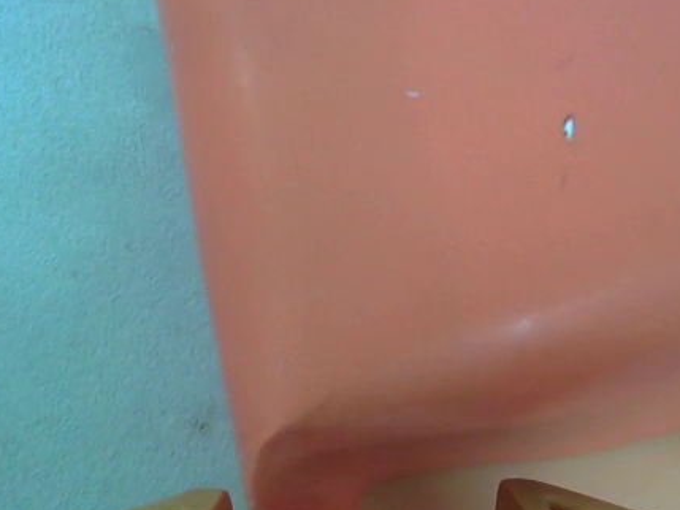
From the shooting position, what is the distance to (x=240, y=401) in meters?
0.126

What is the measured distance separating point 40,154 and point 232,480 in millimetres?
85

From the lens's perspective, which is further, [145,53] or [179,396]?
[145,53]

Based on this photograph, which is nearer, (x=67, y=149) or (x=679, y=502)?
(x=679, y=502)

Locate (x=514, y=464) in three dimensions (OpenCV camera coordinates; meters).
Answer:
(0.036, 0.043, 0.124)

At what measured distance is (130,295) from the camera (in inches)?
5.25

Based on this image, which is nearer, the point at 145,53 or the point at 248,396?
the point at 248,396

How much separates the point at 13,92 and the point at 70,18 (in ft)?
0.075

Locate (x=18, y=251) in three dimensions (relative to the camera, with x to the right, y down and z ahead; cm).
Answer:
(-7.1, -0.1, 13.7)

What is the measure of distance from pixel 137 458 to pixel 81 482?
12mm

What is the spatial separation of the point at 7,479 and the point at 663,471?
0.133m

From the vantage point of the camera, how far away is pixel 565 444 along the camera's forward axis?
0.401 feet

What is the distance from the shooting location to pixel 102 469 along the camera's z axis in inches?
4.86

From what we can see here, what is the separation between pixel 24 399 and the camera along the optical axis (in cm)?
12.8

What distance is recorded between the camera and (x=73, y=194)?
14.0 cm

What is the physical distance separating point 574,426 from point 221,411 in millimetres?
72

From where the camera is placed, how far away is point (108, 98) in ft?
0.481

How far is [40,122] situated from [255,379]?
79 millimetres

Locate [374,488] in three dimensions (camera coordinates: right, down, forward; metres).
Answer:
(0.007, 0.048, 0.124)

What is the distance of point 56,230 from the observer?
138 mm

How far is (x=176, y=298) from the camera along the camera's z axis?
0.437ft
